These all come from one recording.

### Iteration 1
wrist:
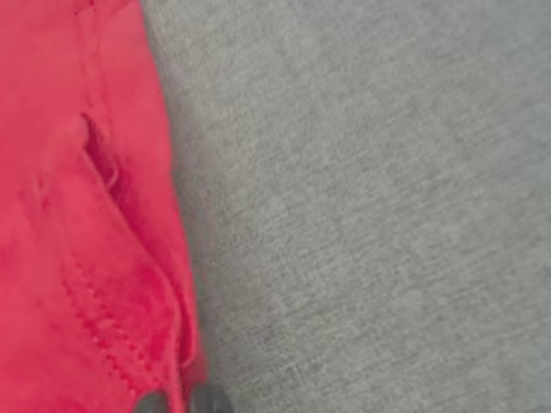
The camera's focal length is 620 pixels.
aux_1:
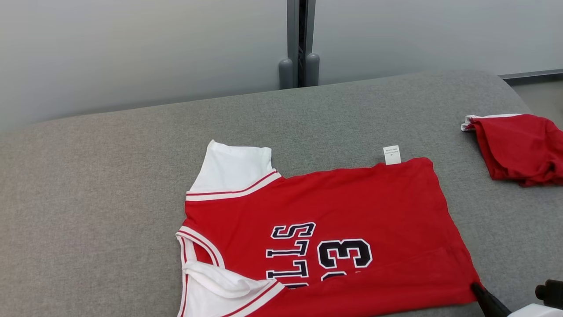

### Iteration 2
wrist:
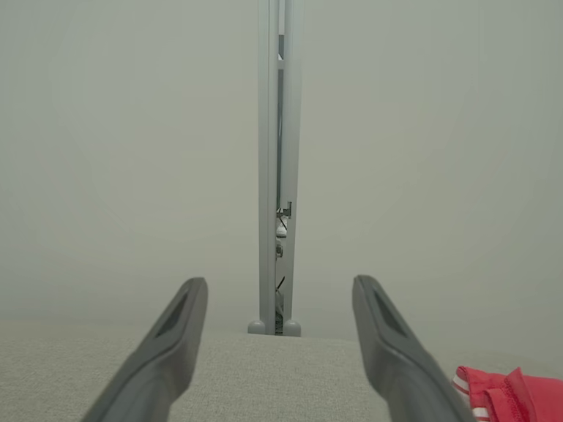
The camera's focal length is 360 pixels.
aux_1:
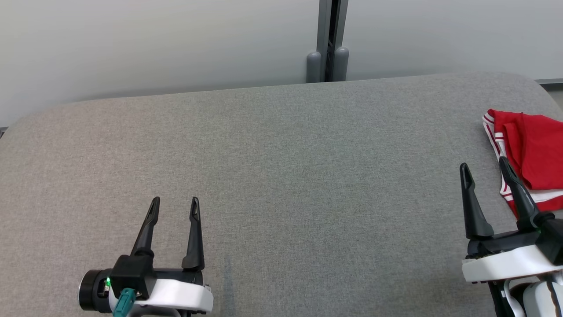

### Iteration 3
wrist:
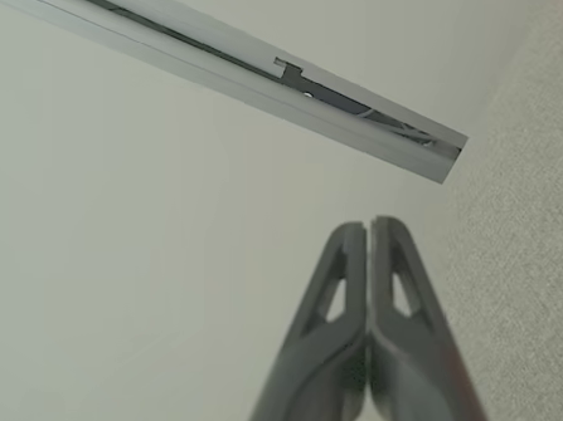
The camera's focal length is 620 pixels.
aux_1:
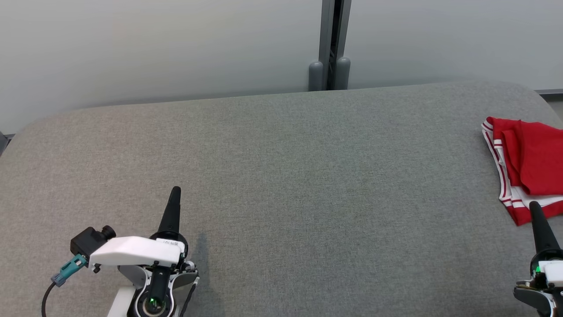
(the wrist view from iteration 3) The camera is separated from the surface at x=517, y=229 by 30.9 cm.
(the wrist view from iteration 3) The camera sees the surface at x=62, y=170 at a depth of 77.2 cm.
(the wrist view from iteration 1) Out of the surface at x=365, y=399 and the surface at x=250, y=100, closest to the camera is the surface at x=365, y=399.
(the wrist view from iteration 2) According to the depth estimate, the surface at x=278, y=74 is 69.2 cm from the camera.
